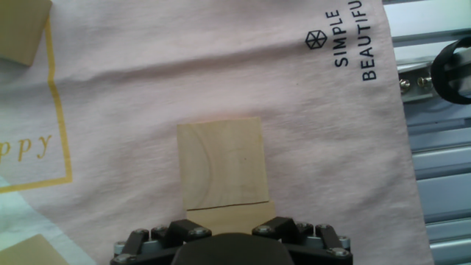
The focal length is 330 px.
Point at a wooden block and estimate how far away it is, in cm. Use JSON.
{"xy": [223, 174], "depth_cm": 22.9}
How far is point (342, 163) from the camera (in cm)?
29.0
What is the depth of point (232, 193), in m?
0.229
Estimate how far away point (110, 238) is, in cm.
28.1
